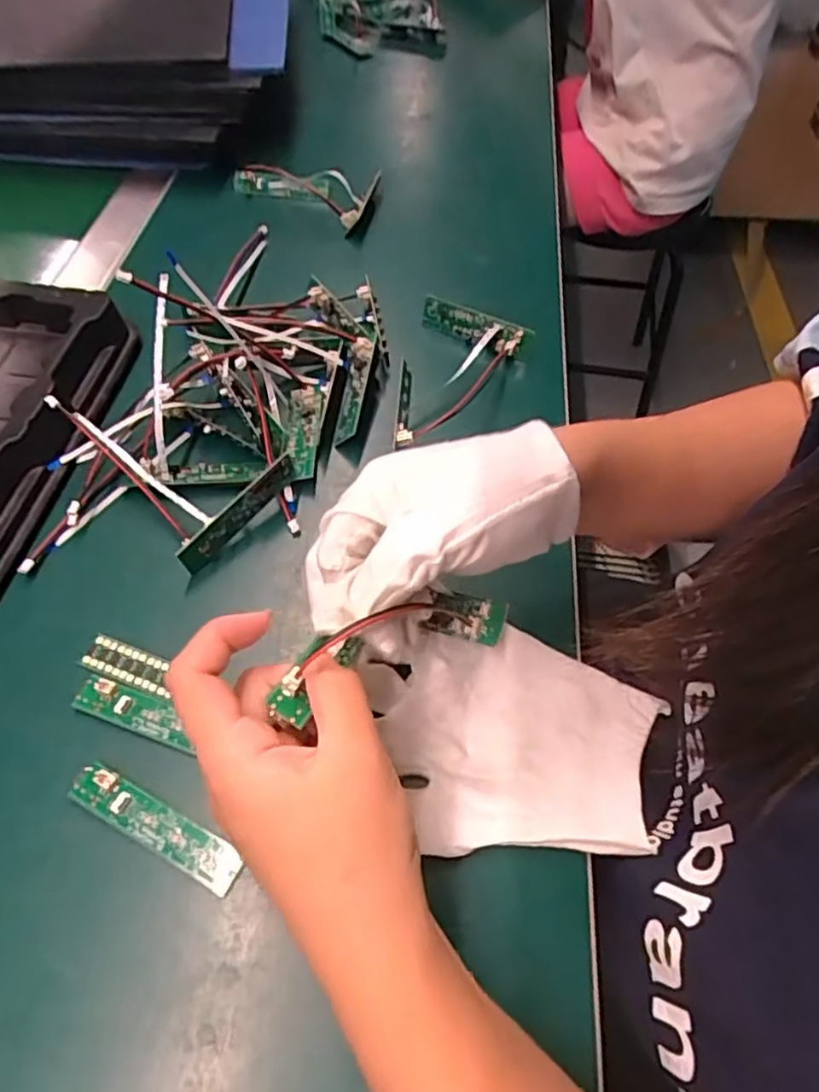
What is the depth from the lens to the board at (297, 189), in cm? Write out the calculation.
Edge pixels: (234, 189), (376, 197)
Real size across the line of sight ~ 11.6 cm
Size in the image = sqrt((376 - 234)**2 + (197 - 189)**2) = 142 px
Focal length ~ 650 px
Depth = focal length * real size / size in the image = 650 * 11.6 / 142 = 53.1 cm
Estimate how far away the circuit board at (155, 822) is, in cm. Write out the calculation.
Edge pixels: (77, 774), (236, 879)
Real size across the line of sight ~ 8.1 cm
Size in the image = sqrt((236 - 77)**2 + (879 - 774)**2) = 191 px
Depth = focal length * real size / size in the image = 650 * 8.1 / 191 = 27.6 cm
